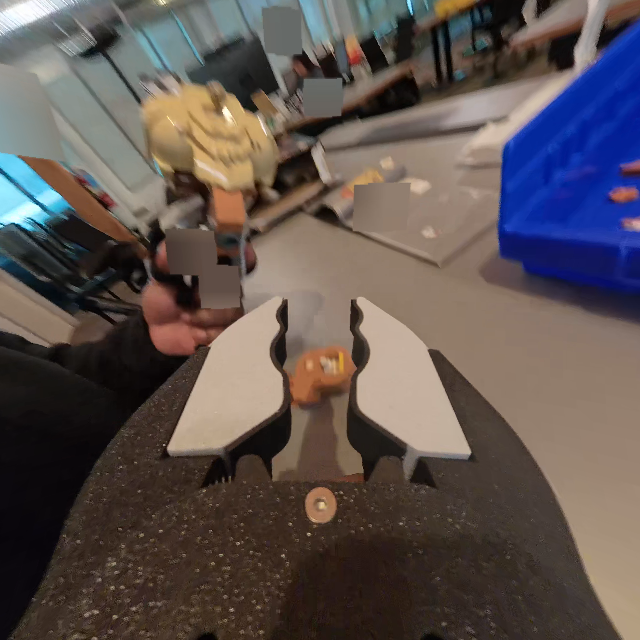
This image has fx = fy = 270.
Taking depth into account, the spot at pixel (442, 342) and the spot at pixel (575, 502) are 11cm apart.
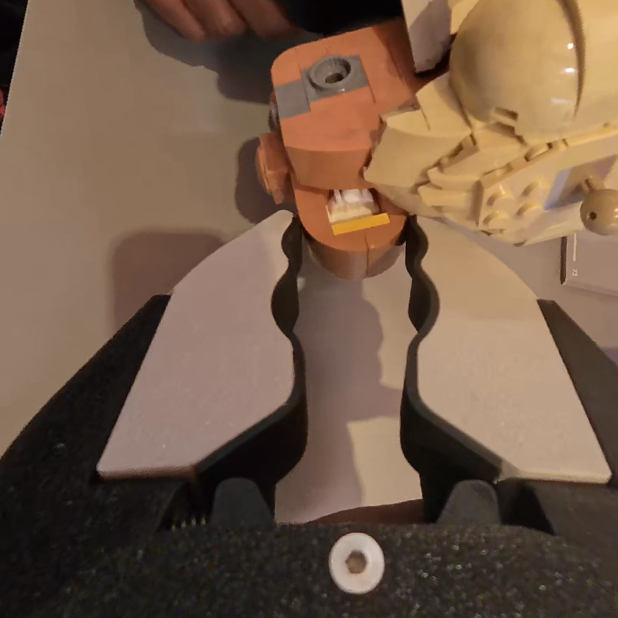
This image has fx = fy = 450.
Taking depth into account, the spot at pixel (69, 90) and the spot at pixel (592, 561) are 25cm apart.
